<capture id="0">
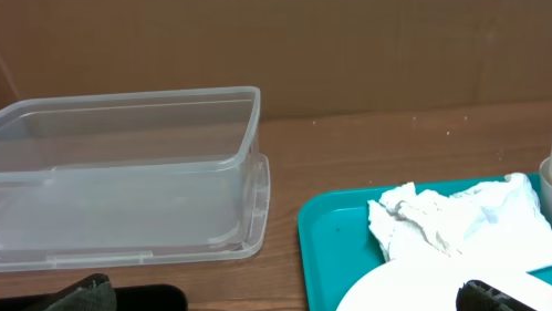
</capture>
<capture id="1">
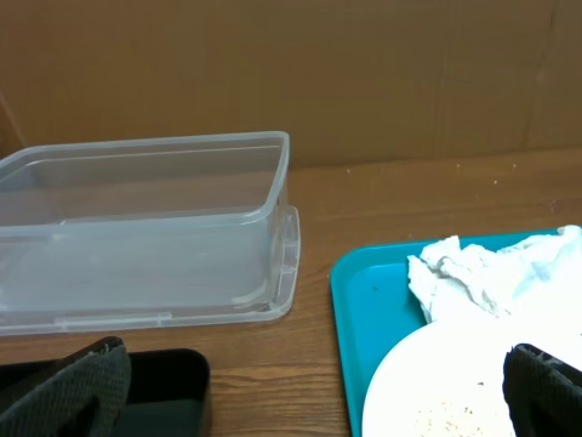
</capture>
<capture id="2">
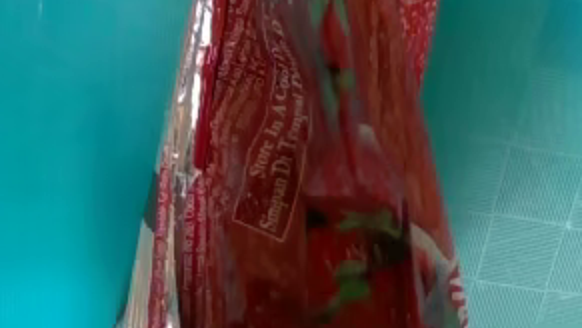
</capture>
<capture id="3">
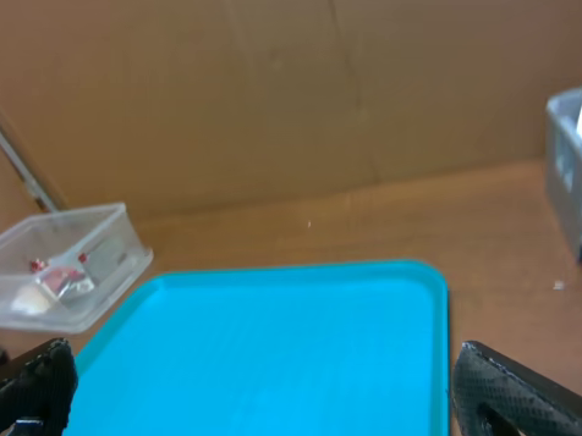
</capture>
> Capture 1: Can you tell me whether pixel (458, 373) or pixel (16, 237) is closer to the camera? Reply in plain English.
Between pixel (458, 373) and pixel (16, 237), the one that comes first in depth is pixel (458, 373).
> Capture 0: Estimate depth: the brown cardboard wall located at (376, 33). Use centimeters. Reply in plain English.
The distance from the camera to the brown cardboard wall located at (376, 33) comes out to 55.1 centimetres.
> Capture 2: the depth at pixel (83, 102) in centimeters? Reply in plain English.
The camera sees pixel (83, 102) at a depth of 10.9 centimetres.
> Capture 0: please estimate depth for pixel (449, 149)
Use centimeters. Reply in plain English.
From where the picture was taken, pixel (449, 149) is about 47.9 centimetres away.
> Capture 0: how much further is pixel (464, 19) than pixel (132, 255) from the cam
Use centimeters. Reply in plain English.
Pixel (464, 19) is farther from the camera than pixel (132, 255) by 19.6 centimetres.
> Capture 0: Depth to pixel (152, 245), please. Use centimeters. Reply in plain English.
In camera coordinates, pixel (152, 245) has a depth of 34.7 centimetres.
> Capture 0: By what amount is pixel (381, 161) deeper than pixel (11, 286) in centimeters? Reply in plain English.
Along the optical axis, pixel (381, 161) is offset behind pixel (11, 286) by 13.8 centimetres.
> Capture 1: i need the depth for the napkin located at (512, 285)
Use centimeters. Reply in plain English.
In camera coordinates, the napkin located at (512, 285) has a depth of 29.9 centimetres.
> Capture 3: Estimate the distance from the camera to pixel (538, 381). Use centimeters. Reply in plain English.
Along the camera's viewing axis, pixel (538, 381) is 7.4 centimetres out.
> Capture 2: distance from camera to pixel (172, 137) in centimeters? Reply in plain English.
Pixel (172, 137) lies at roughly 9.6 centimetres from the camera.
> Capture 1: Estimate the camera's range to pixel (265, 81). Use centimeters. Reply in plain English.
The photo places pixel (265, 81) at a depth of 55.8 centimetres.
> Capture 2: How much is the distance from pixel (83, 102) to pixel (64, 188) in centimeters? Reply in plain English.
Going straight from pixel (83, 102) to pixel (64, 188) covers 1.6 centimetres.
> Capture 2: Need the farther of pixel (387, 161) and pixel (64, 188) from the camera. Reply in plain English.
Of the pair pixel (387, 161) and pixel (64, 188), the one farther out is pixel (64, 188).
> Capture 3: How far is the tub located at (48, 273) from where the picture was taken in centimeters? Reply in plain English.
The range from the camera to the tub located at (48, 273) is 49.8 centimetres.
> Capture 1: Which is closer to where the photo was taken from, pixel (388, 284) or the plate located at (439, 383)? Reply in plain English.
Between pixel (388, 284) and the plate located at (439, 383), the lens is nearest to the plate located at (439, 383).
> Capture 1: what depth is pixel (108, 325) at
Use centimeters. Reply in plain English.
Seen from the camera, pixel (108, 325) lies at a depth of 35.0 centimetres.
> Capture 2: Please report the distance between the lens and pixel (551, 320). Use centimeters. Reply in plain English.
The photo places pixel (551, 320) at a depth of 11.4 centimetres.
